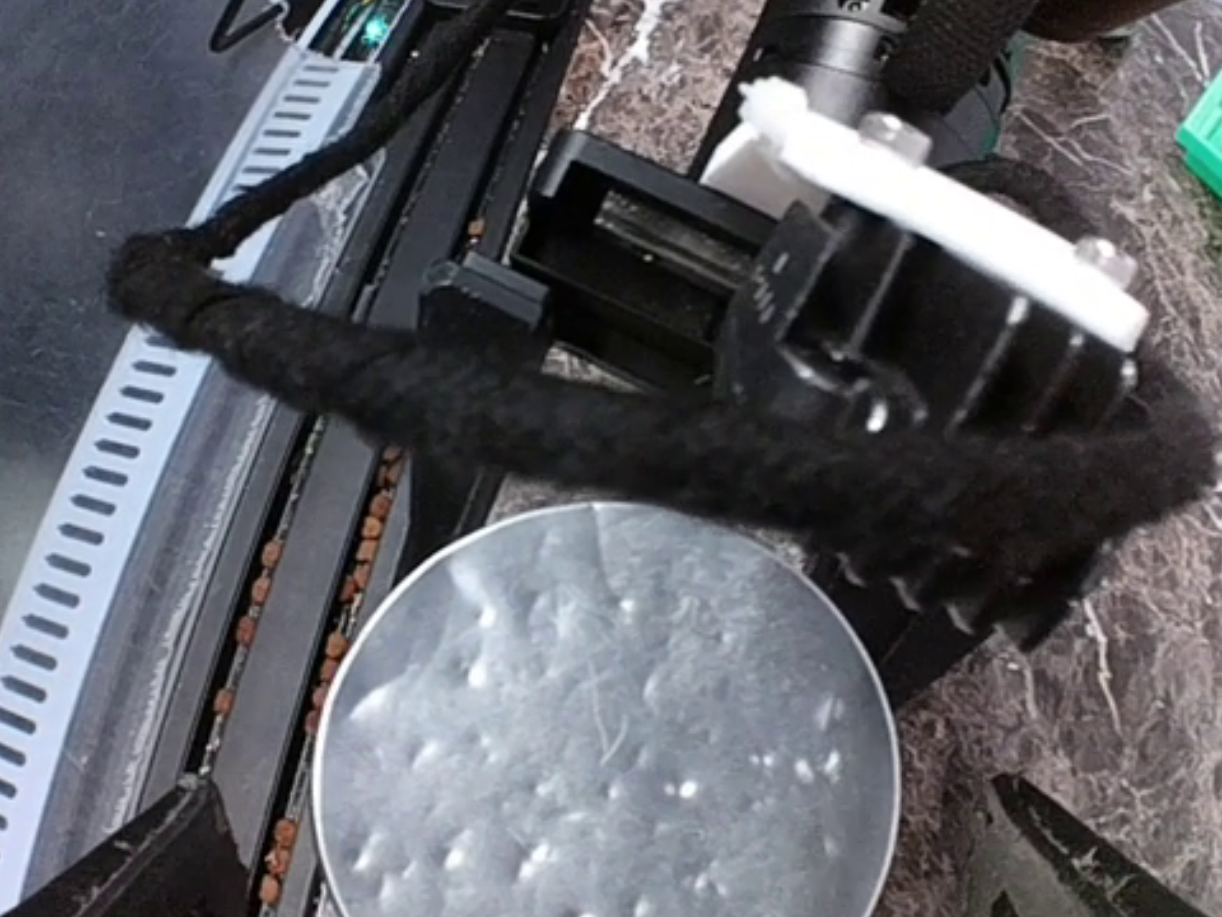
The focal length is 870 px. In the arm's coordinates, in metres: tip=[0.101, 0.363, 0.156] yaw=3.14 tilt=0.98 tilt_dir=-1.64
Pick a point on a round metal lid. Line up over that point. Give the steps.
Round metal lid: pixel (607, 750)
Where the gripper would land: (591, 842)
Gap right in the picture ≈ 0.002 m
Gap up in the picture ≈ 0.013 m
Picture right, in the arm's axes = (cos(yaw), sin(yaw)) = (cos(3.14), sin(3.14)) = (-1.000, 0.002)
Picture up, in the arm's axes = (-sin(yaw), cos(yaw)) = (-0.002, -1.000)
Move = gap right × picture right + gap up × picture up = 0.002 × (-1.000, 0.002) + 0.013 × (-0.002, -1.000) = (-0.002, -0.013) m
Target = tip + move = (0.101, 0.363) + (-0.002, -0.013) = (0.099, 0.350) m
Distance to move = √((-0.002)² + (-0.013)²) = 0.013 m
Lined up already (within 0.02 m)? 0.013 < 0.02, so yes
